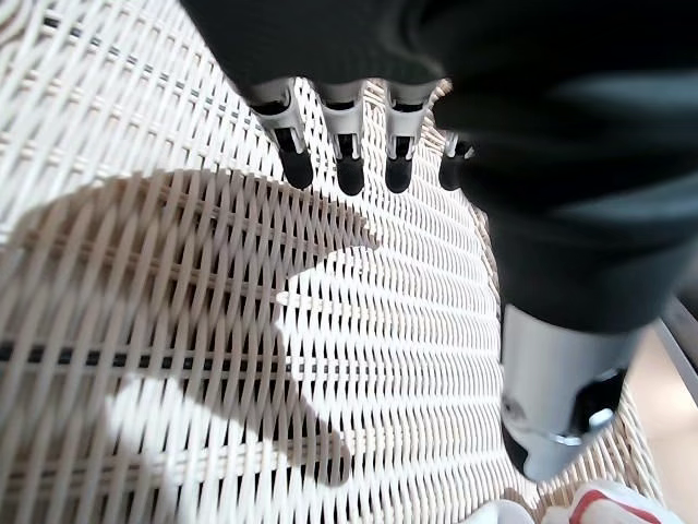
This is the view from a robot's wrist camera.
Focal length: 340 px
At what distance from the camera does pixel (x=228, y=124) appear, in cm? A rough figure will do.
It's 14 cm away.
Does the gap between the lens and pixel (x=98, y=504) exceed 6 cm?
Yes
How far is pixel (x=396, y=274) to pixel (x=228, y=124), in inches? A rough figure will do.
4 in or so.
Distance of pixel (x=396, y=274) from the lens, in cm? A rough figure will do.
I'd estimate 19 cm.
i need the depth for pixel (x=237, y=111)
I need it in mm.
Its depth is about 149 mm.
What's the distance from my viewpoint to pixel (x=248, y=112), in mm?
The camera is 154 mm from pixel (x=248, y=112).
